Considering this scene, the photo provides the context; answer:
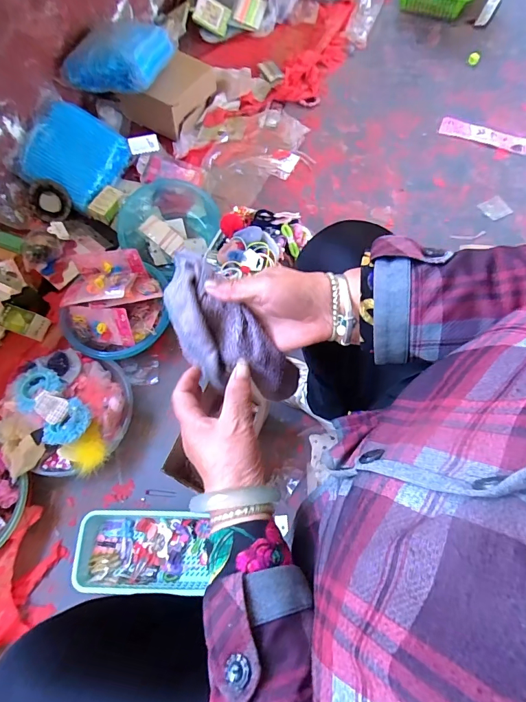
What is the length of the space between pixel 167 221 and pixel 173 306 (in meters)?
0.649

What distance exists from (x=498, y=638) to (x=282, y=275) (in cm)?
26.8

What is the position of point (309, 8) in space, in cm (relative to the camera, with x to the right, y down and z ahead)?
(15.8, -115.2, 134.3)

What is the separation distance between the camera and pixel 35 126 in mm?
957

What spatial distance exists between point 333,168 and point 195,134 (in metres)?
0.411

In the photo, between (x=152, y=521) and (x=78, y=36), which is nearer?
(x=152, y=521)

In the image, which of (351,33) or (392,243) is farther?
(351,33)

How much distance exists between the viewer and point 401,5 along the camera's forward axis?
1.335m

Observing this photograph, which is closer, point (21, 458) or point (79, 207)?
point (21, 458)

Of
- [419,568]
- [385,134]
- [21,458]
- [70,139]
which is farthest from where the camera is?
[385,134]

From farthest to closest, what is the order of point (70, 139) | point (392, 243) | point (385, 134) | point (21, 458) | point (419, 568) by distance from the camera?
point (385, 134) > point (70, 139) > point (21, 458) > point (392, 243) > point (419, 568)

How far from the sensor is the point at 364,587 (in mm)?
183

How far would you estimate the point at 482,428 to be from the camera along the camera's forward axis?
19.0 cm

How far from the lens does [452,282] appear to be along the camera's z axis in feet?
1.019

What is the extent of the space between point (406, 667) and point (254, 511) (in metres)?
0.164

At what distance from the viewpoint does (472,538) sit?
15.6cm

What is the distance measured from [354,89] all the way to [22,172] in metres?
0.952

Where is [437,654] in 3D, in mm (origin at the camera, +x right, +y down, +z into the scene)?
(63, 110, 136)

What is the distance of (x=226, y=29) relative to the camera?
4.180 feet

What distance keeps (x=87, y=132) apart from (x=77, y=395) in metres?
0.665

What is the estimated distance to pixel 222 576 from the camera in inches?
10.45

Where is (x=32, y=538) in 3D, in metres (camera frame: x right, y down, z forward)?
(-0.424, 0.345, 0.714)

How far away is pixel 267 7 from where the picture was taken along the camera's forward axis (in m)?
1.305
